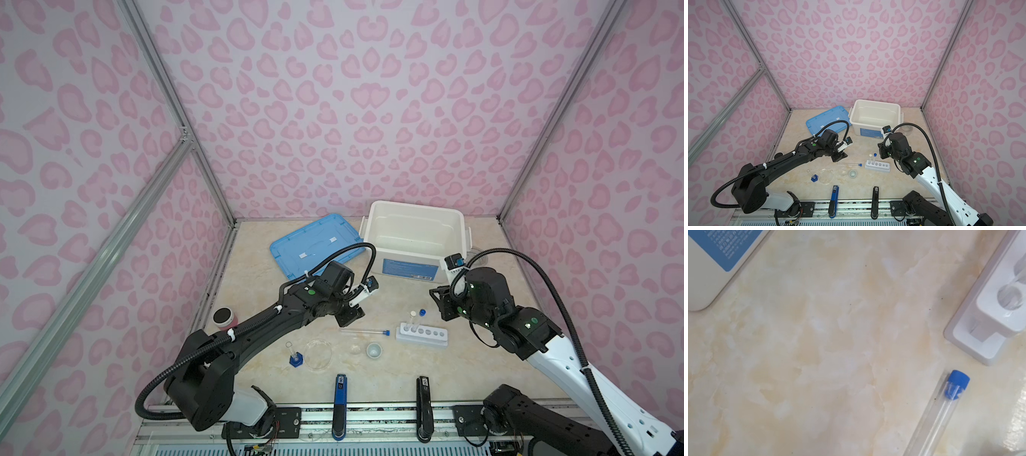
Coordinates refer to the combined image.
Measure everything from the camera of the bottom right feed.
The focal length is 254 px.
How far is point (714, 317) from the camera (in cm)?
24.1
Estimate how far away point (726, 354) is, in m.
0.234
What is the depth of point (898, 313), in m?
0.228
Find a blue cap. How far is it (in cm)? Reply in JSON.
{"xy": [958, 381], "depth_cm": 20.1}
